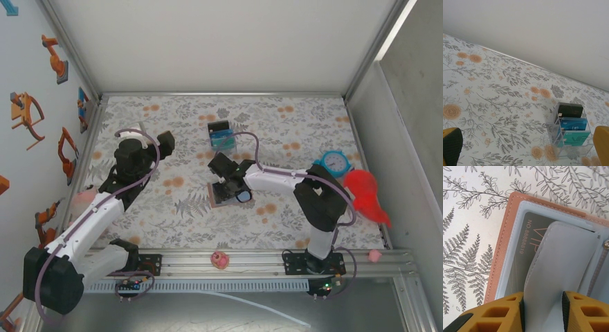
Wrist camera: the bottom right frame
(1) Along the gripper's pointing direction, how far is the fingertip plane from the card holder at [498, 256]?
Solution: around 3.0 cm
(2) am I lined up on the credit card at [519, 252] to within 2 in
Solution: yep
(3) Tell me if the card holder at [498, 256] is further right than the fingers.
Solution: nope
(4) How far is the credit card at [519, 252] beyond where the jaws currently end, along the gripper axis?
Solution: around 2.1 cm
